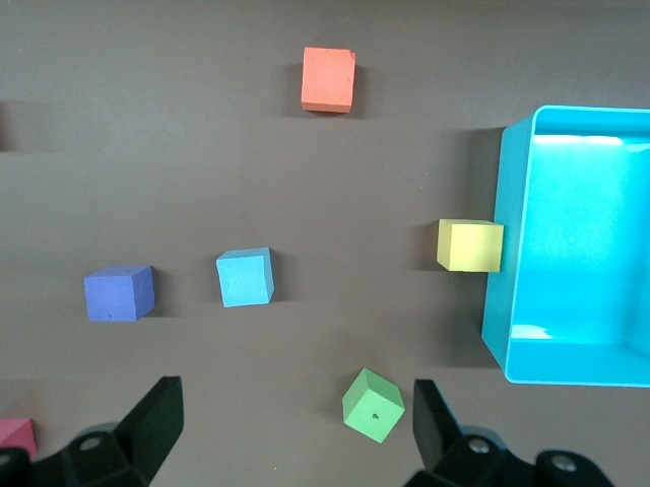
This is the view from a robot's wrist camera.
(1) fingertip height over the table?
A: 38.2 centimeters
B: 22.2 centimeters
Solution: A
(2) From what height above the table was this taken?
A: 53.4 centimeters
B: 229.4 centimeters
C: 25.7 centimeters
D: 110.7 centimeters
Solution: A
